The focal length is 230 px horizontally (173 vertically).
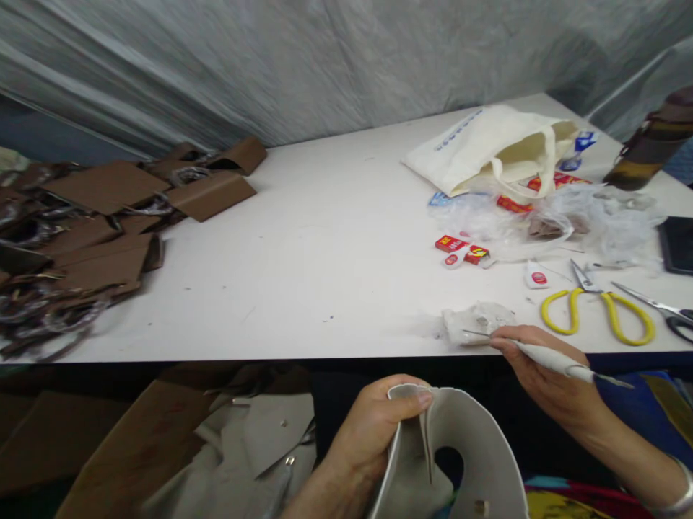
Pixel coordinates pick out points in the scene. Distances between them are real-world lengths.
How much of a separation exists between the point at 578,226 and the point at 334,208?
57.2cm

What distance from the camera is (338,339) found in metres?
0.411

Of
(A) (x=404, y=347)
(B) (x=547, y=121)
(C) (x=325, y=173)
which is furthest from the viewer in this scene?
(C) (x=325, y=173)

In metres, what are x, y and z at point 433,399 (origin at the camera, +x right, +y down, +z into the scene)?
(0.098, 0.210, 0.239)

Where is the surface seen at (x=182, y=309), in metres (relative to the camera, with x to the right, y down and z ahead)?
(-0.359, 0.151, 0.614)

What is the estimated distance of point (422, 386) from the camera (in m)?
0.254

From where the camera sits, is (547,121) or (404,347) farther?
(547,121)

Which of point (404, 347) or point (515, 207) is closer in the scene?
point (404, 347)

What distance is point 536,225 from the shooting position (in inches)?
14.14

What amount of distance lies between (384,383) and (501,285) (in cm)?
27.6

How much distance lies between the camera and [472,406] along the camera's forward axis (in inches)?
9.07

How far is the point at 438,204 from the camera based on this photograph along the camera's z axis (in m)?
0.538

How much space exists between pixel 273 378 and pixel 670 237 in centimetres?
112.5

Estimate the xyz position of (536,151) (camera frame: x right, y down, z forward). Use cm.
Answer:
(52.2, -40.3, 54.2)

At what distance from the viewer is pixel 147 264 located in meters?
0.762

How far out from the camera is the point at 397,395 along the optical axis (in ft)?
0.897

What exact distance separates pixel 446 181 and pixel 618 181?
0.368 meters

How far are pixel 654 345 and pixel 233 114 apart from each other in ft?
5.203

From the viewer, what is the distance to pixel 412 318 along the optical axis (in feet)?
1.243

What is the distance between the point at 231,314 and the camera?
547mm

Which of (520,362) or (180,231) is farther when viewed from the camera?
(180,231)

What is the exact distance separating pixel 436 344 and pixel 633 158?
60.8 cm

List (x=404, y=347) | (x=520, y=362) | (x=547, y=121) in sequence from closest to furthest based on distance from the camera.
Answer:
(x=520, y=362) → (x=404, y=347) → (x=547, y=121)
